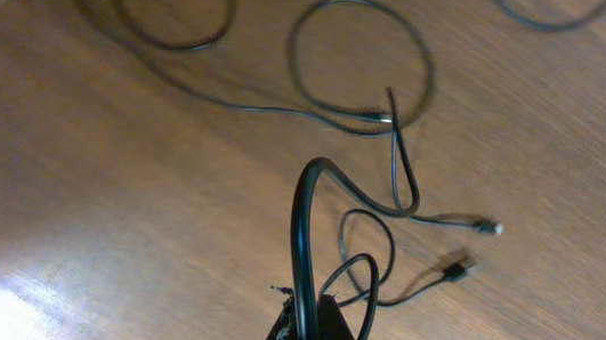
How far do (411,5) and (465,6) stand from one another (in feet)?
0.165

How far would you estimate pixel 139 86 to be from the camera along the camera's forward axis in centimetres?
32.3

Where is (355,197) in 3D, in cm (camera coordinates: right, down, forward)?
(4.6, 2.4, 31.9)

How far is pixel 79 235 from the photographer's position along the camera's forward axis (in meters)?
0.313

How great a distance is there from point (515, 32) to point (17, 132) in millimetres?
444

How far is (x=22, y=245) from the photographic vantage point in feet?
1.020

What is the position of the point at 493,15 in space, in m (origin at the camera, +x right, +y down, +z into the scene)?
(0.175, -0.142, 0.336)

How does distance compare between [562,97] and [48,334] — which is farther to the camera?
[562,97]

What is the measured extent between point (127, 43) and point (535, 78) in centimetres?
36.5

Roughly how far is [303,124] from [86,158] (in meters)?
0.184

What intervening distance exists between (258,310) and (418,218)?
0.522ft

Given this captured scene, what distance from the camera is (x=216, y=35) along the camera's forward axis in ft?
1.075

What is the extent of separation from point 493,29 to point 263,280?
1.004 ft

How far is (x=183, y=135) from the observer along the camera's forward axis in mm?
321

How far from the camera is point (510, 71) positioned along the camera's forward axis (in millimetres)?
332

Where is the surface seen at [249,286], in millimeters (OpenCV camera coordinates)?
(-45, 99, 313)

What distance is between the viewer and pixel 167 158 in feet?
1.048

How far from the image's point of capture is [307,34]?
33.0 cm

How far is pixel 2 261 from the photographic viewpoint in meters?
0.310
